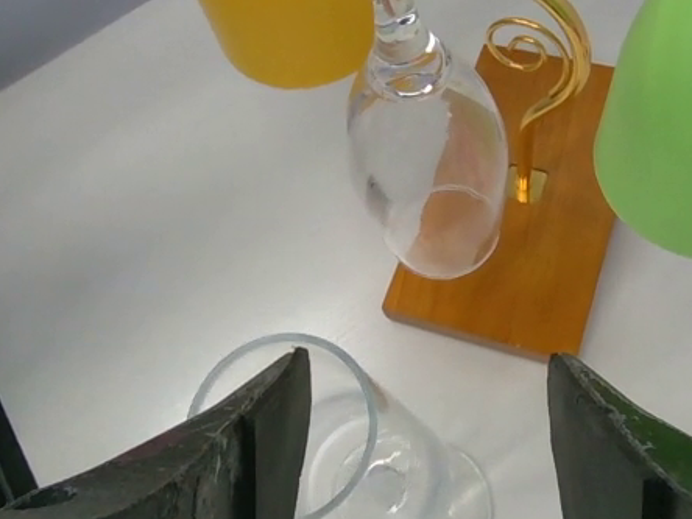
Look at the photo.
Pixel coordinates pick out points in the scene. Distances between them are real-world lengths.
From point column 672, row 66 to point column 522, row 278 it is 235 mm.
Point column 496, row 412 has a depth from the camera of 383 mm.
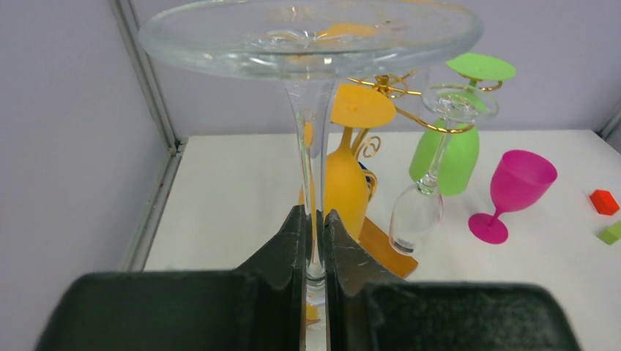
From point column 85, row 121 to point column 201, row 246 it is 275 mm.
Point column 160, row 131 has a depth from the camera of 763 mm.
